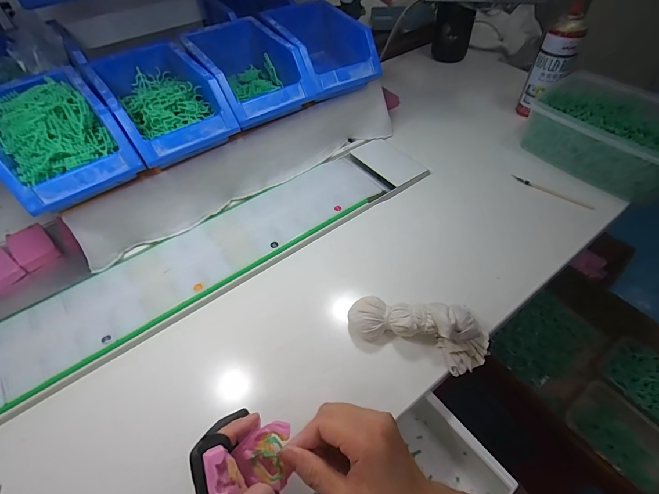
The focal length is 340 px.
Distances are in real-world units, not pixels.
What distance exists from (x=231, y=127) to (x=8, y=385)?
0.385 metres

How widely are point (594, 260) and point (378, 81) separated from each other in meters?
1.132

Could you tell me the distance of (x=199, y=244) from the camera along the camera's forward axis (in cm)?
50.3

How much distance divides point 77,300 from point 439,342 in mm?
453

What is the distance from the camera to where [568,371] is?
627 millimetres

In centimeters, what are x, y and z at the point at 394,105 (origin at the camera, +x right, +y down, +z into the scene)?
(14.1, -30.3, 74.4)

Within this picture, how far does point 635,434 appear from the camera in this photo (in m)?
0.527

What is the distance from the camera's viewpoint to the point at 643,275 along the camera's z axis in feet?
3.542

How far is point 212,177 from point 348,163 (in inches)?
9.15

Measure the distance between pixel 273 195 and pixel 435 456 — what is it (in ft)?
1.431

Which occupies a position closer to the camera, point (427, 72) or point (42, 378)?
point (42, 378)

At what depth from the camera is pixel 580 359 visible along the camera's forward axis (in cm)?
63.0

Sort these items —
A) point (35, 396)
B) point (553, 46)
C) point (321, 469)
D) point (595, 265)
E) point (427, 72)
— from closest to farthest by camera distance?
1. point (321, 469)
2. point (35, 396)
3. point (553, 46)
4. point (427, 72)
5. point (595, 265)

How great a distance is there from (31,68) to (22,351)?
0.368 metres

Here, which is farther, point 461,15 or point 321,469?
point 461,15

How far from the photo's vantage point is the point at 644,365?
1.864 ft

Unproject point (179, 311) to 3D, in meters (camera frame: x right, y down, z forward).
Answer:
(-0.190, 0.083, 0.443)

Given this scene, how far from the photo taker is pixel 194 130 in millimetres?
443

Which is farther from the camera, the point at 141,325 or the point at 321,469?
the point at 141,325

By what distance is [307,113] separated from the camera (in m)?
0.549

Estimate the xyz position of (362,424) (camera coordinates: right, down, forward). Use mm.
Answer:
(24, 125, 234)

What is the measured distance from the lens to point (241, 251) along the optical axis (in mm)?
491

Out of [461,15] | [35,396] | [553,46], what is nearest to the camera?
[35,396]
